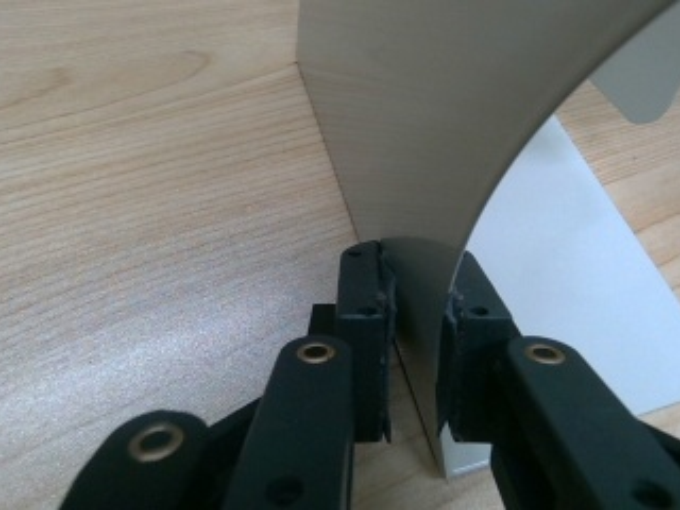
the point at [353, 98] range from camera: 10 cm
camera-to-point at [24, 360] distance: 10 cm
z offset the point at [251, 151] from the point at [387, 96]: 5 cm
